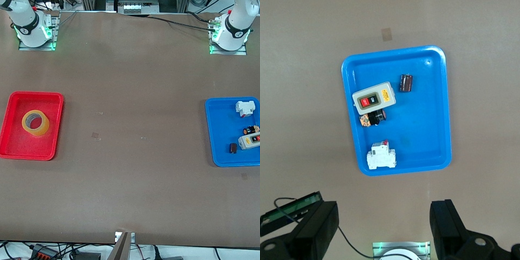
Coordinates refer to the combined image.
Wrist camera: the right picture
### Estimate the distance from the camera to the point at <279, 43>. Use inches. Format: JSON
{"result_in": 21.8}

### The blue tray at <428, 108> — depth? Use inches. Format: JSON
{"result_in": 22.6}

### What's the depth to the point at <494, 24>? Use inches. Format: JSON
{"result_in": 20.2}

### Range to the point at <288, 24>? Use inches. Format: JSON
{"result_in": 21.3}

### Depth of the point at <475, 136> from the viewer? Use inches. Format: JSON
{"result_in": 23.1}

### what depth is the point at <400, 111> at
Use inches. Format: JSON
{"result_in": 22.9}

